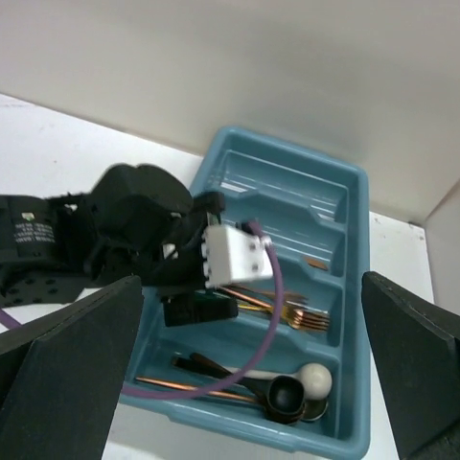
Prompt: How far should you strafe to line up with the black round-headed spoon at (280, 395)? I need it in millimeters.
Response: right by 25

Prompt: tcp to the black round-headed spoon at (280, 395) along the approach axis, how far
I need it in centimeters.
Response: 6.5

